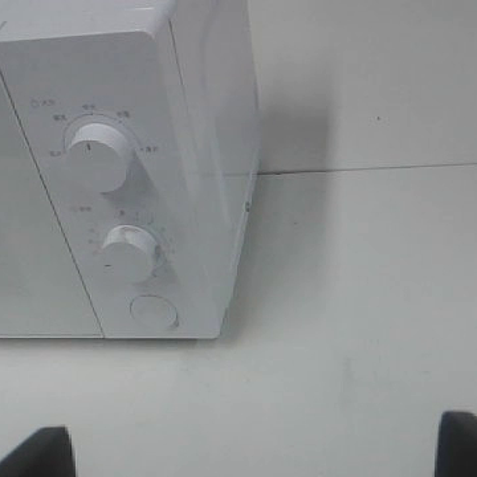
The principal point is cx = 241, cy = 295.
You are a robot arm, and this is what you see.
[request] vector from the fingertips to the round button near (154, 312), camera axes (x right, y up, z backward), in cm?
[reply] (-6.5, 1.8, -36.7)
